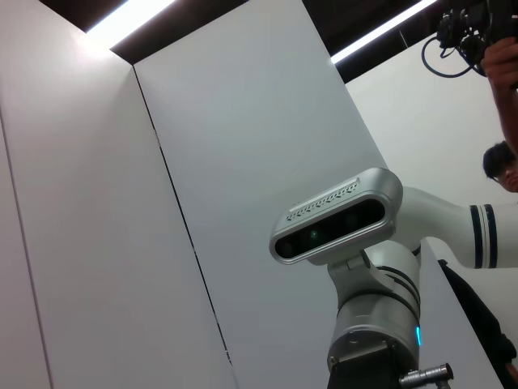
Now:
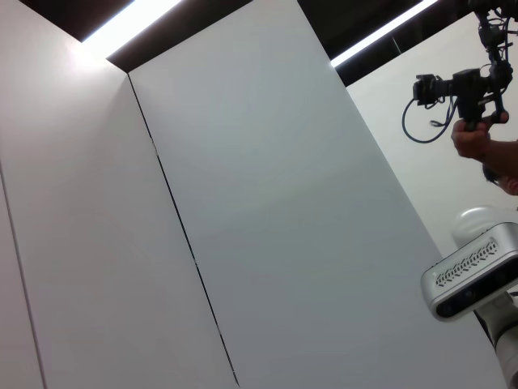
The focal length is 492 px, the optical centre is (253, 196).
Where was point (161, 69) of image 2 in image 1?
[165, 61]
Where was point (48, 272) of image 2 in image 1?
[52, 258]
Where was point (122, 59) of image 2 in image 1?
[127, 50]
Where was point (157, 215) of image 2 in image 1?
[158, 206]
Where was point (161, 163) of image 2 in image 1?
[163, 154]
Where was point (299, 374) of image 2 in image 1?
[292, 362]
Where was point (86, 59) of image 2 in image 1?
[91, 51]
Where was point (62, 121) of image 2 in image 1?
[68, 111]
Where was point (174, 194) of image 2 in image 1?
[175, 185]
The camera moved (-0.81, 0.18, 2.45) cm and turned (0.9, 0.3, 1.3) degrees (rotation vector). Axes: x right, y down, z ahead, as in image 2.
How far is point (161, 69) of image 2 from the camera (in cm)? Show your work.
Same point in image 1: (165, 61)
Lens distortion: small
With the camera's turn undone = (165, 61) rotated by (-0.9, -0.3, -1.3) degrees = (160, 71)
Shift in y = 71 - 69 = 2 px, too small to triangulate
Depth ≈ 126.8 cm
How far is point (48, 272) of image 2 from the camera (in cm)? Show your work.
Same point in image 1: (52, 258)
Lens distortion: small
With the camera's turn undone = (52, 258) rotated by (-0.9, -0.3, -1.3) degrees = (50, 271)
Shift in x = 50 - 48 = 2 px, too small to triangulate
Depth ≈ 70.7 cm
